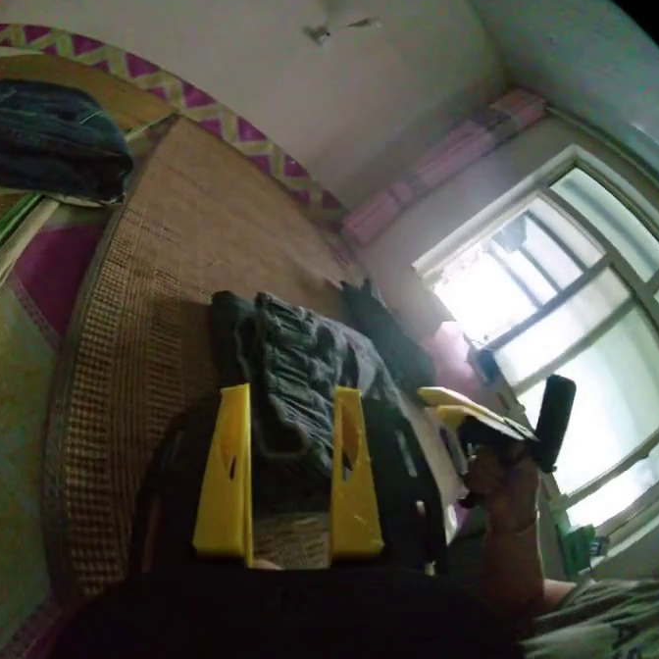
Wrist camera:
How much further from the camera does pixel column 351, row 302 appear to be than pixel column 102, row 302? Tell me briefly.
I'd say 787 mm.

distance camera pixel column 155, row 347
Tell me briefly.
Estimated at 266 mm.

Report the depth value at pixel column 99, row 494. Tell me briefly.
Roughly 133 mm.

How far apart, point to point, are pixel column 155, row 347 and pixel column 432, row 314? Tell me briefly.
About 1865 mm.

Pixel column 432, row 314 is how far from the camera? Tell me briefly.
Depth: 1889 mm.

